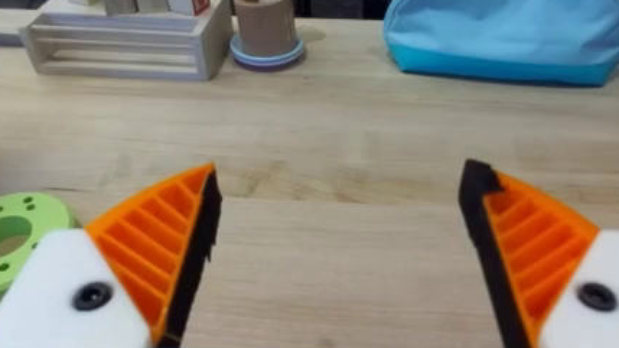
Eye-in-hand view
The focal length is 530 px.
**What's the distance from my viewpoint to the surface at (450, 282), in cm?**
about 34.3 cm

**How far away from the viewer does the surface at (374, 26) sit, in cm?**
about 61.7 cm

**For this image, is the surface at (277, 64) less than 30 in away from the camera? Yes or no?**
yes

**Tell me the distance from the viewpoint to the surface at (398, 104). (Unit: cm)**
about 49.5 cm

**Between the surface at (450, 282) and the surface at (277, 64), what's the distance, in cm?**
about 29.7 cm

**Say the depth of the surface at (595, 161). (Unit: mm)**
about 426 mm

